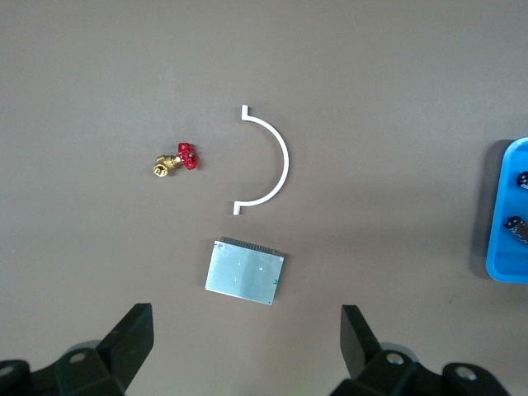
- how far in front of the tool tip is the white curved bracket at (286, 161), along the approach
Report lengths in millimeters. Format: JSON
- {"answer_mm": 418}
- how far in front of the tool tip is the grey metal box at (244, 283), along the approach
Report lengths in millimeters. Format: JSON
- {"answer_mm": 423}
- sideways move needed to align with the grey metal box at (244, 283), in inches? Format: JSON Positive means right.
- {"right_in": -1.2}
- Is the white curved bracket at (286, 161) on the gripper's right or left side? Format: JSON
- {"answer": "right"}
